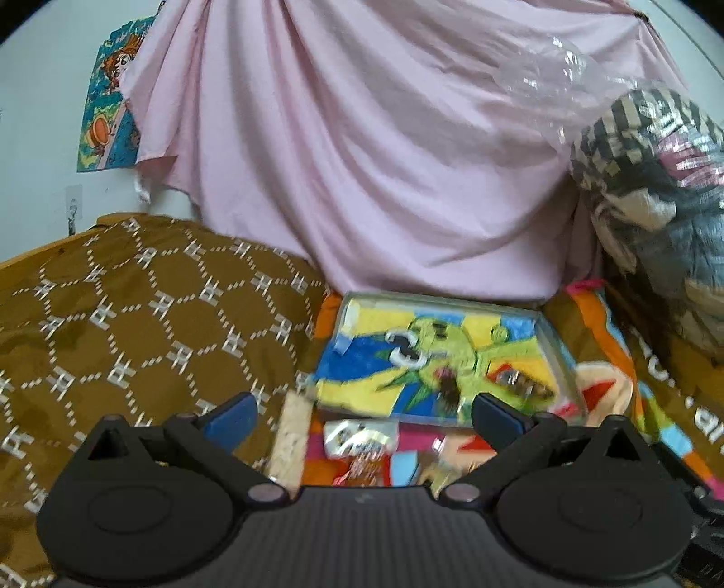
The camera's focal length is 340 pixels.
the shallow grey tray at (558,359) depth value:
0.470 m
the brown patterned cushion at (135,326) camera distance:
0.322 m
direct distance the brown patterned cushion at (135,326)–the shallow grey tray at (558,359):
0.595 m
